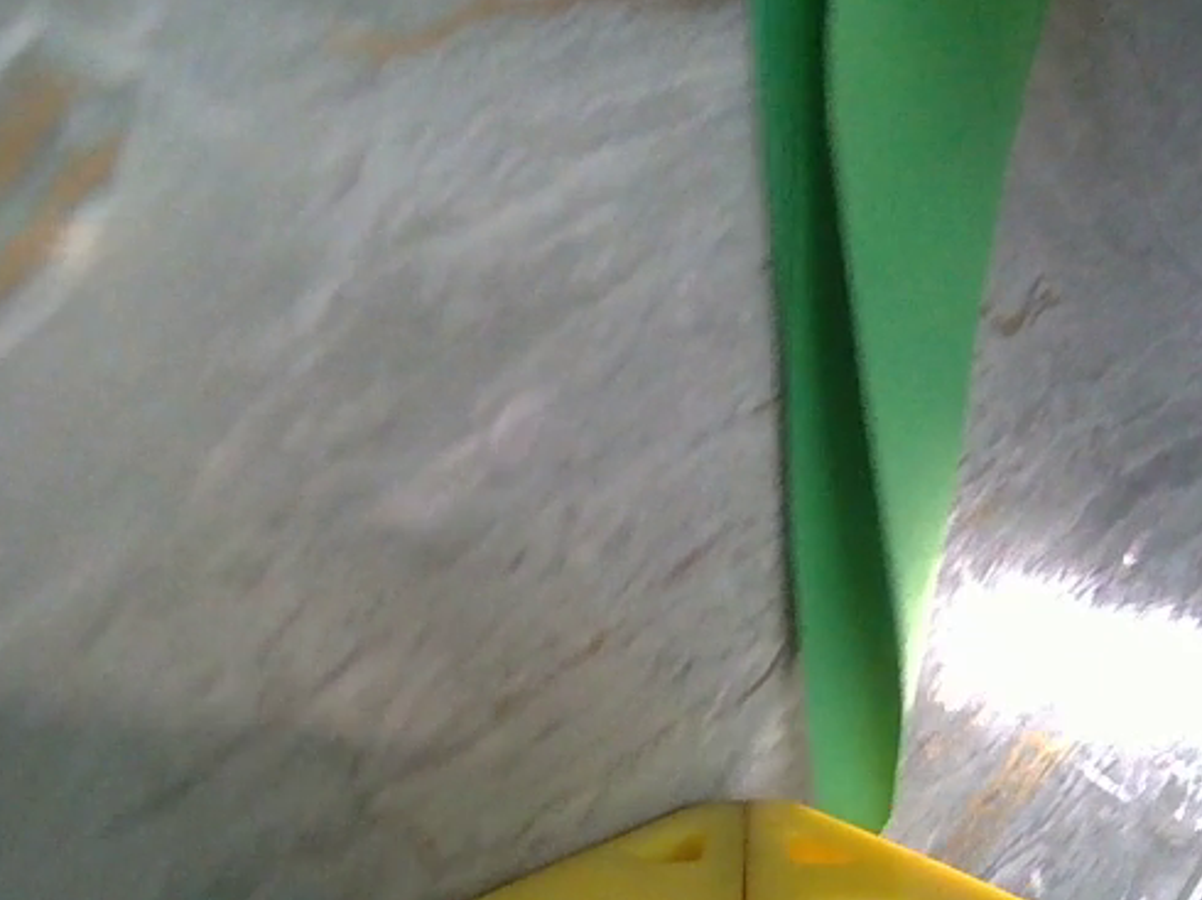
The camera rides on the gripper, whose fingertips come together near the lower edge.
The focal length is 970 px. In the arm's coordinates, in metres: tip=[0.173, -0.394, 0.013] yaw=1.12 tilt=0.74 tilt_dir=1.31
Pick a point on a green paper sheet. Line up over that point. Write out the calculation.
Green paper sheet: pixel (899, 15)
Going straight down, the gripper lands at: (726, 851)
Gap right in the picture ≈ 0.017 m
Gap up in the picture ≈ 0.075 m
Picture right, in the arm's axes = (cos(yaw), sin(yaw)) = (cos(1.12), sin(1.12)) = (0.436, 0.900)
Picture up, in the arm's axes = (-sin(yaw), cos(yaw)) = (-0.900, 0.436)
Move = gap right · picture right + gap up · picture up = 0.017 · (0.436, 0.900) + 0.075 · (-0.900, 0.436) = (-0.060, 0.048) m
Target = tip + move = (0.173, -0.394) + (-0.060, 0.048) = (0.113, -0.346) m
Distance to move = √((-0.060)² + 0.048²) = 0.077 m
Already lined up (within 0.02 m)? 0.077 ≥ 0.02, so no
